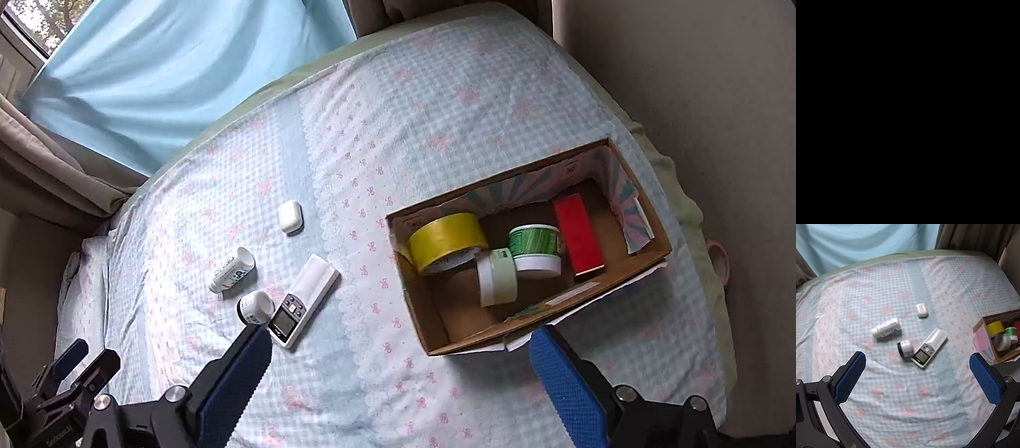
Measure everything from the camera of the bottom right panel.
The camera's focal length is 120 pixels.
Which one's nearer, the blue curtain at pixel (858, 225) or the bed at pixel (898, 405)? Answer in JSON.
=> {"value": "bed"}
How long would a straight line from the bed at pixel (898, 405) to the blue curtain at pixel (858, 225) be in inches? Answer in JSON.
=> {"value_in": 41.9}
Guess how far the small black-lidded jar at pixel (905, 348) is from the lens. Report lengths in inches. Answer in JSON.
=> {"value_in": 15.4}
